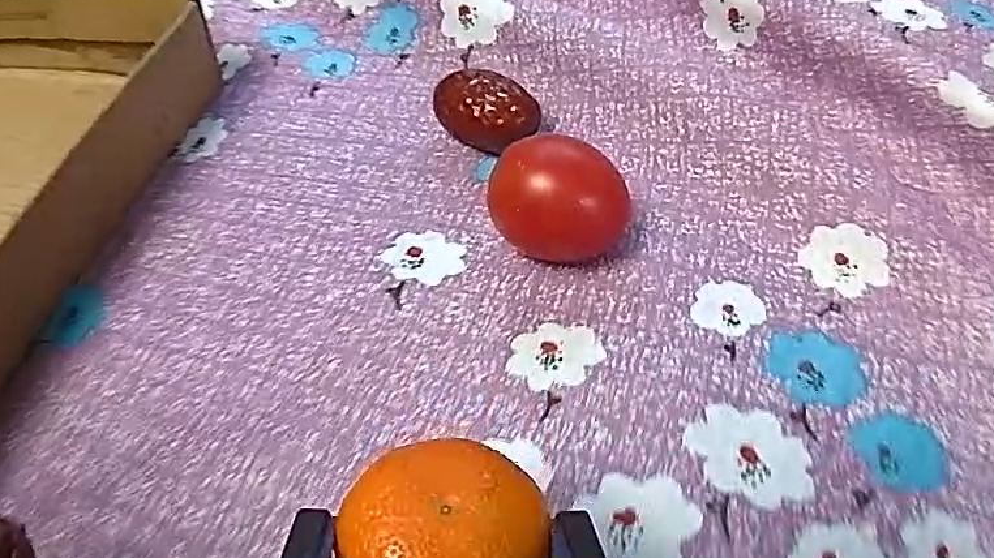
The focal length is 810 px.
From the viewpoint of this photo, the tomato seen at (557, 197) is 17 cm away.
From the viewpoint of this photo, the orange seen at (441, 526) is 11 cm away.
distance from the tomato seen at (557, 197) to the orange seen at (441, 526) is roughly 9 cm
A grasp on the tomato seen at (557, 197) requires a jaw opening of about 3 cm.
